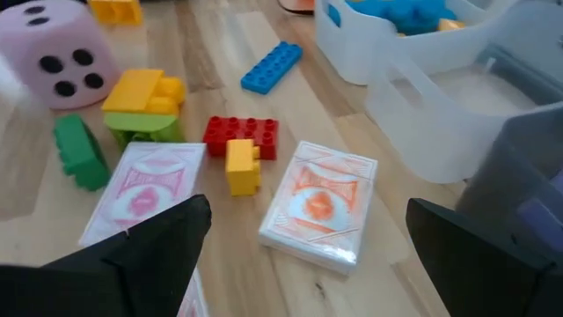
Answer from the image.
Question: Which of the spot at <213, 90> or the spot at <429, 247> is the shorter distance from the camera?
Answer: the spot at <429, 247>

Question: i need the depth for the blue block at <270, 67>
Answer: 0.333 metres

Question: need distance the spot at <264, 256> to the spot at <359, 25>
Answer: 0.223 metres

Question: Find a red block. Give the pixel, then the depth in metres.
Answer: <240, 134>, 0.248 metres

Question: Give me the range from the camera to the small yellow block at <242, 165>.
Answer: 0.210 metres

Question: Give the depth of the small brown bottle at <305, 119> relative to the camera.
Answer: no small brown bottle in this image

